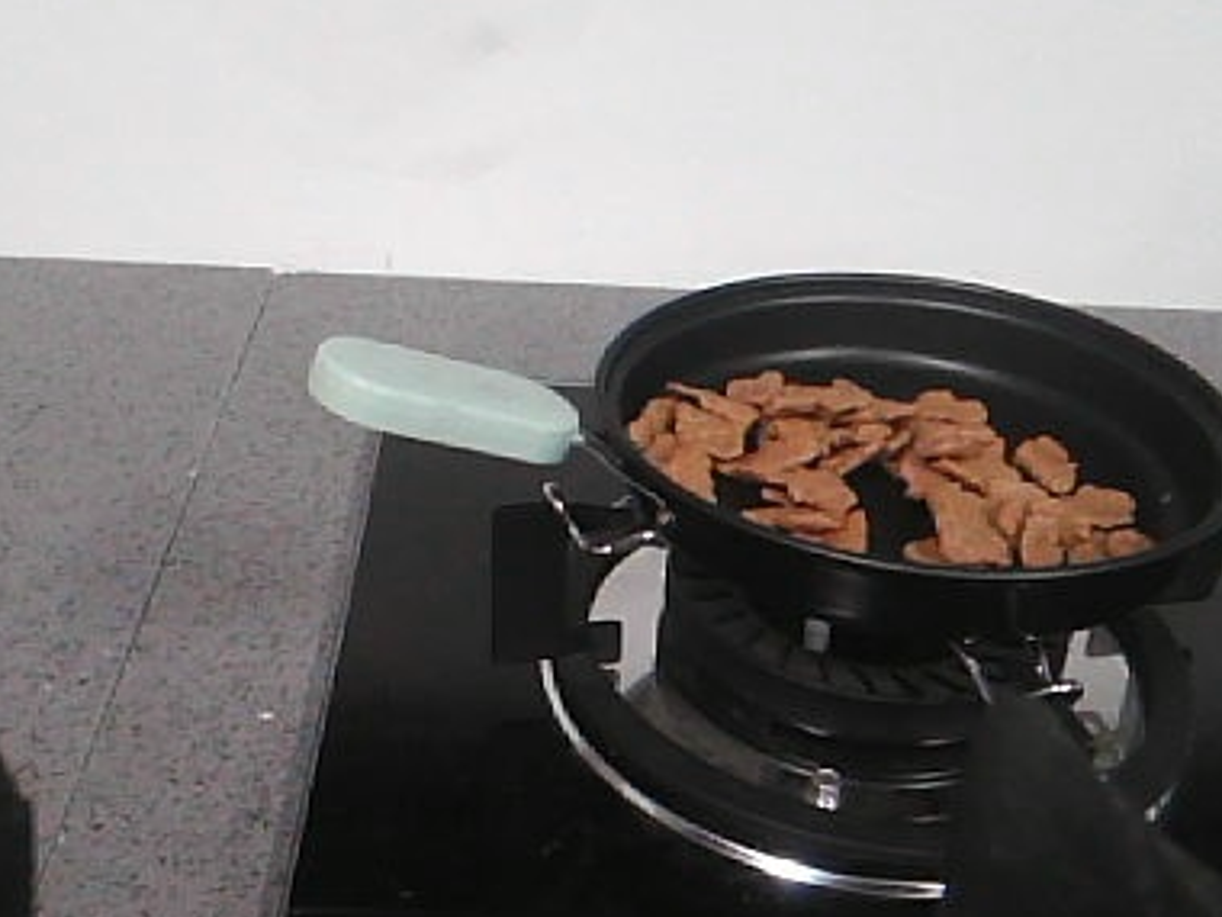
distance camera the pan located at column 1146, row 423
Estimated at 0.44 metres.
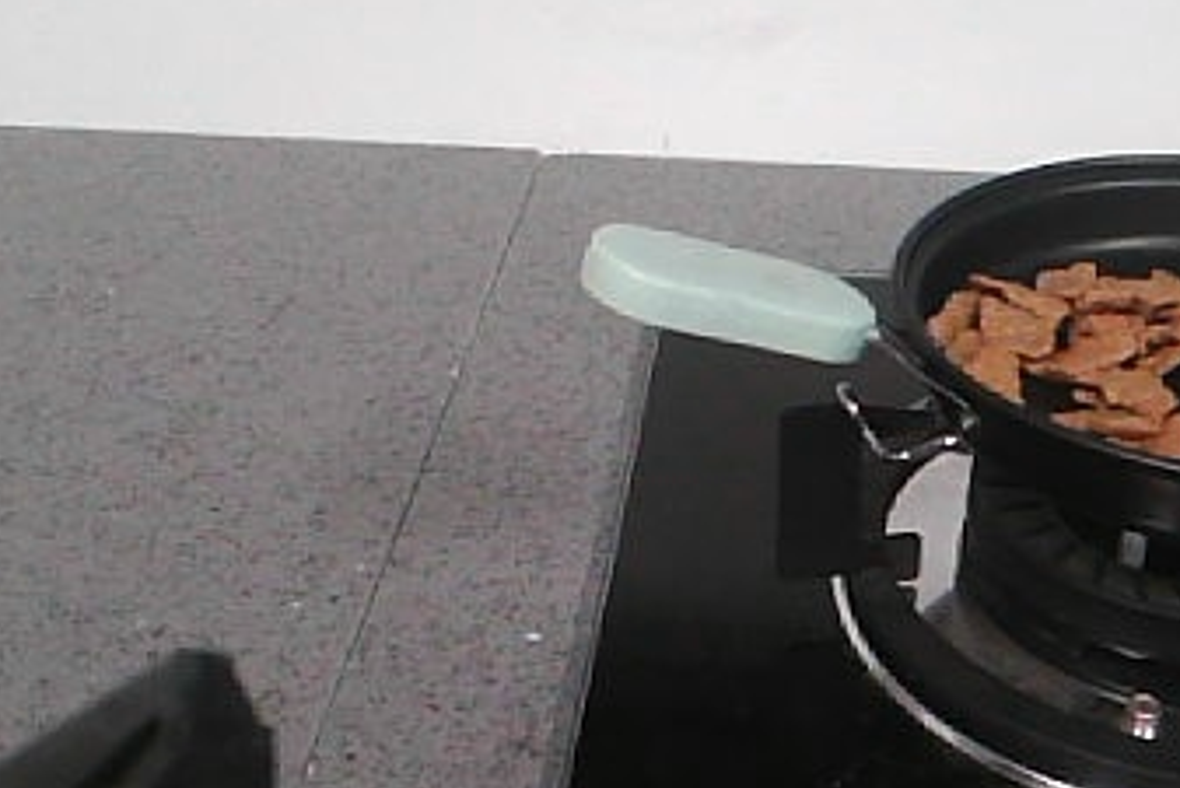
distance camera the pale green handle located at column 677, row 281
Estimated at 0.35 metres.
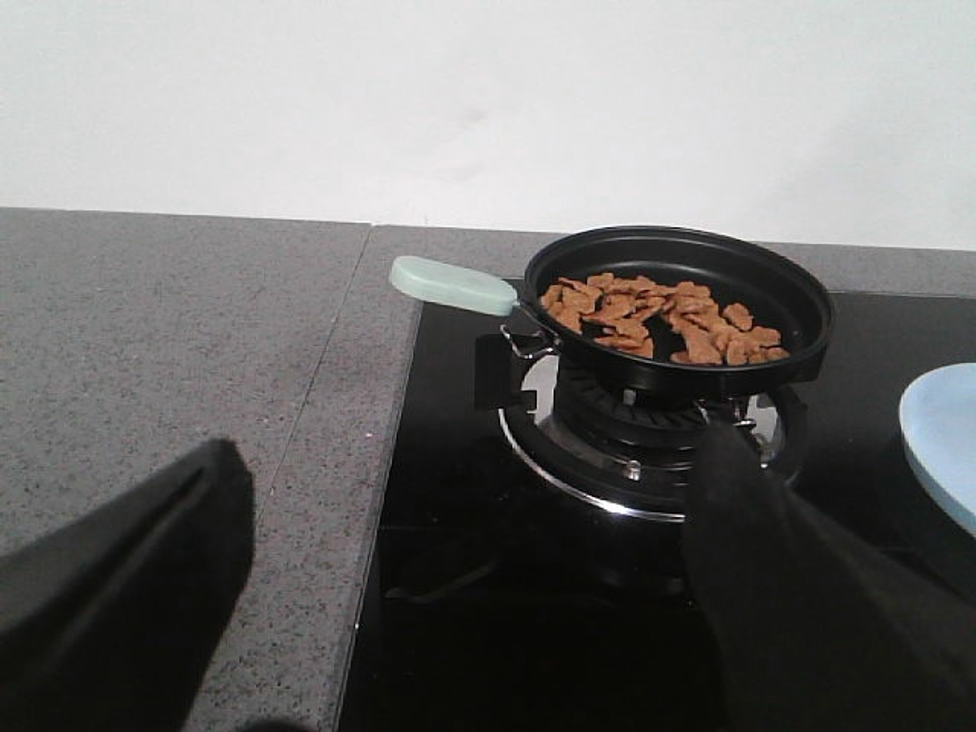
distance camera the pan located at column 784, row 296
Estimated at 0.44 metres.
